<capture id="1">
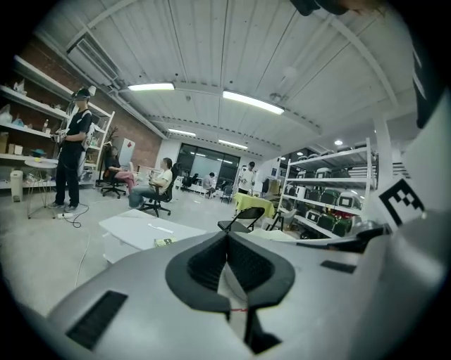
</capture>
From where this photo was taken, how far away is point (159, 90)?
approximately 208 cm

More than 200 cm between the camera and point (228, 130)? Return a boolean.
true

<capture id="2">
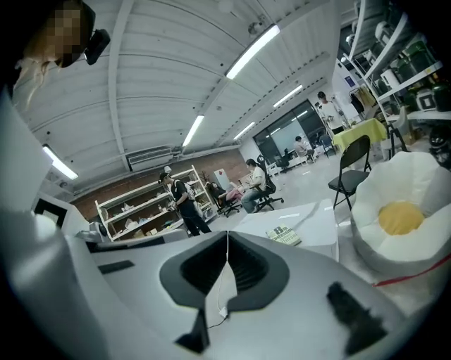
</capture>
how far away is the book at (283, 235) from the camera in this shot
approximately 63 cm

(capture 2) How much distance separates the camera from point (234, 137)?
approximately 463 cm

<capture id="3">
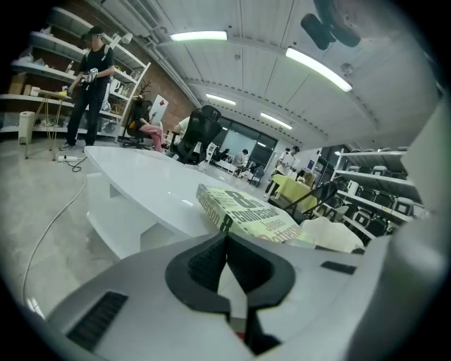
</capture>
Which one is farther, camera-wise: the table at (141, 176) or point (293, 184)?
point (293, 184)

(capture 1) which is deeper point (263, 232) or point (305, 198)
point (305, 198)

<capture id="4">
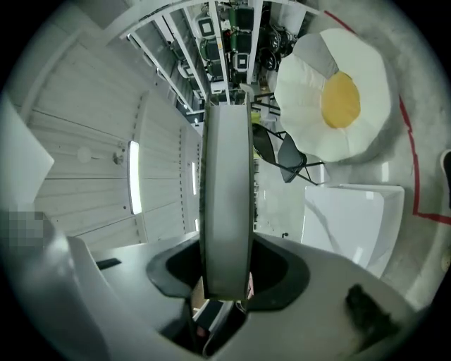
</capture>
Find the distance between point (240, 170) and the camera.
approximately 8 cm

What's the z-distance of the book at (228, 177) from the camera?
approximately 8 cm

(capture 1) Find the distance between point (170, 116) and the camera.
approximately 360 cm

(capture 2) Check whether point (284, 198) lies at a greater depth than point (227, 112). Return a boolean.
false

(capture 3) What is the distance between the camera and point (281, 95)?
approximately 234 cm

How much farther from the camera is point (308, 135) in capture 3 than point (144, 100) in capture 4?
170 cm

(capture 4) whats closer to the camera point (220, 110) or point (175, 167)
point (220, 110)

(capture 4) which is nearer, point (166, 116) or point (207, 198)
point (207, 198)

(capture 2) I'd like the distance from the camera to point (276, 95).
approximately 280 cm

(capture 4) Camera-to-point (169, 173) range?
approximately 297 cm

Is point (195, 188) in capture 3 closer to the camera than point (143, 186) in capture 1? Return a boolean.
true

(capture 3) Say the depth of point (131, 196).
approximately 19 cm

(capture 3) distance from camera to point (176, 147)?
approximately 143 cm

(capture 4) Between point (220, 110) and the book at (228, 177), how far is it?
approximately 6 cm

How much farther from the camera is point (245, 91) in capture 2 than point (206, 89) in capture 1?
62 cm

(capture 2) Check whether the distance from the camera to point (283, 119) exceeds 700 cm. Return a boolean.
false

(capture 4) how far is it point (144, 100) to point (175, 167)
approximately 213 cm

